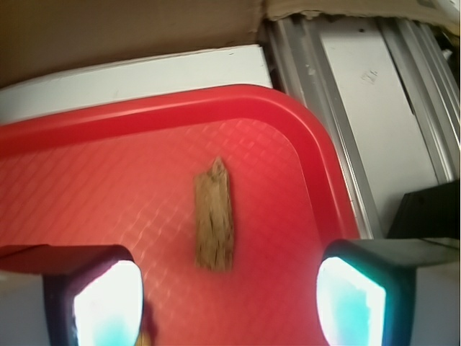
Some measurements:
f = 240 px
Q: If the robot turns its camera a little to the left, does the tray at 94,181 move toward the middle of the view?
A: yes
Q: Counting pixel columns from the left edge, does the tray at 94,181 come before the middle column?
A: yes
